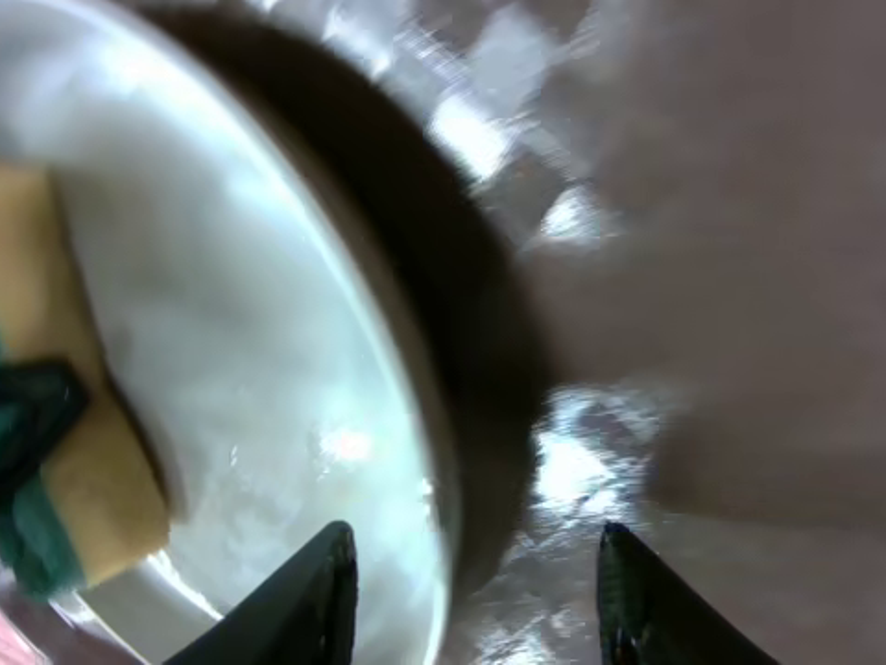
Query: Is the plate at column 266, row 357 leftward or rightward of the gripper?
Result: left
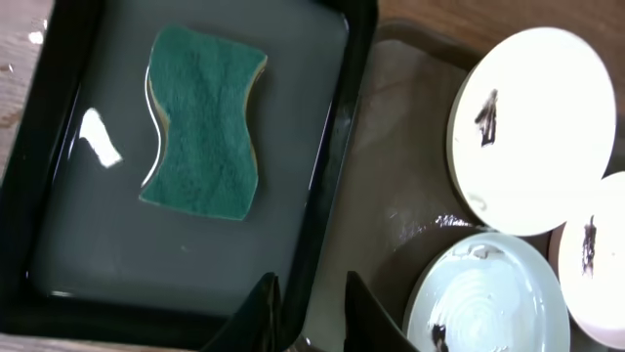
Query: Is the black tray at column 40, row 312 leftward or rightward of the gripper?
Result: left
